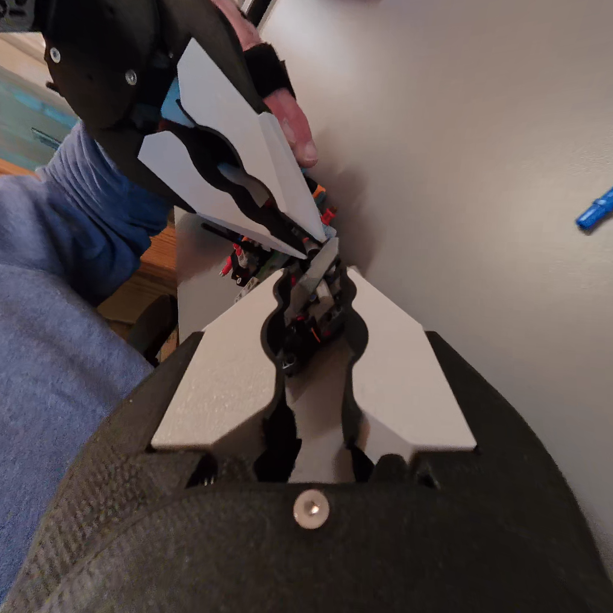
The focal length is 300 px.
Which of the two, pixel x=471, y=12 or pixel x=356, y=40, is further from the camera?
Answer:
pixel x=356, y=40
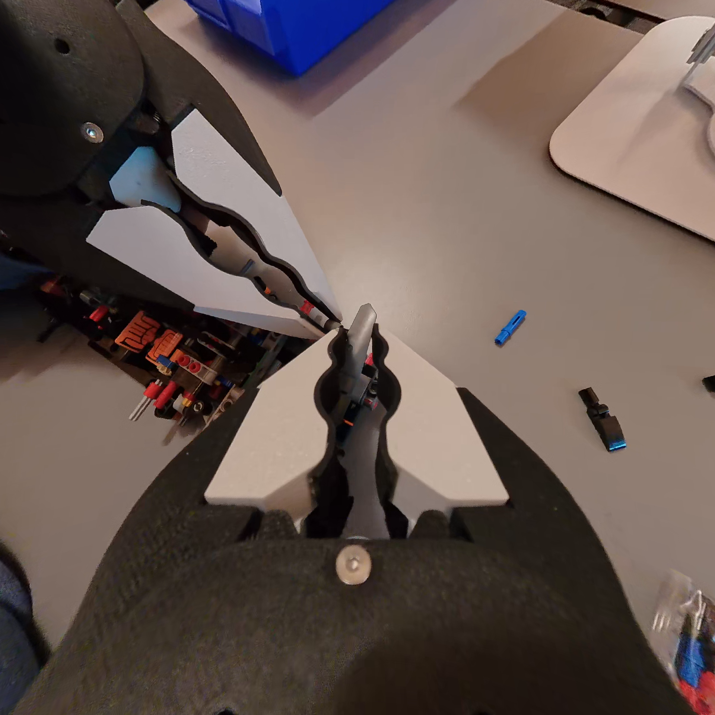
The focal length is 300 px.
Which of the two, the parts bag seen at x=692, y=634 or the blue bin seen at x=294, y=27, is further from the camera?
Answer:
blue bin
